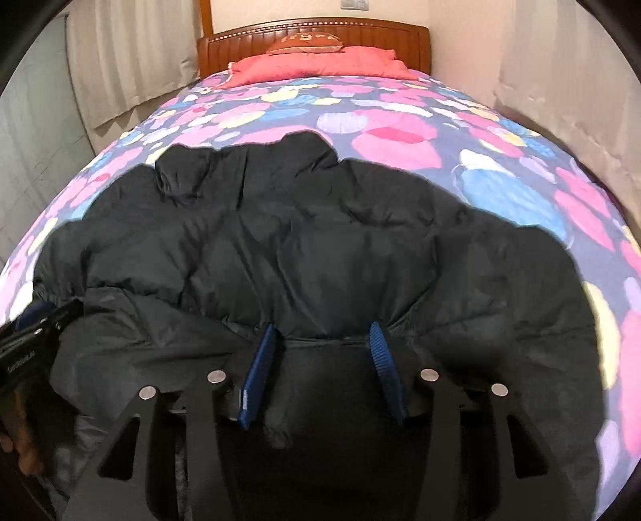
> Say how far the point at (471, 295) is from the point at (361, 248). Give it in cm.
6.9 centimetres
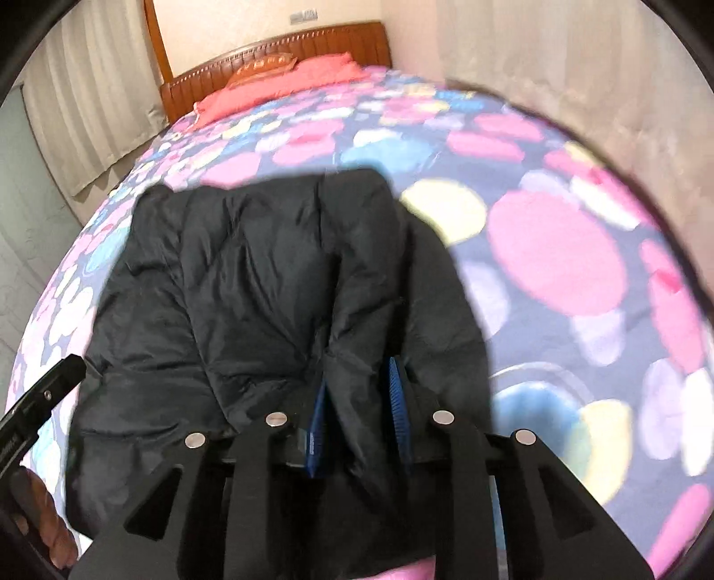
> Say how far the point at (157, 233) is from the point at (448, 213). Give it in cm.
28.1 centimetres
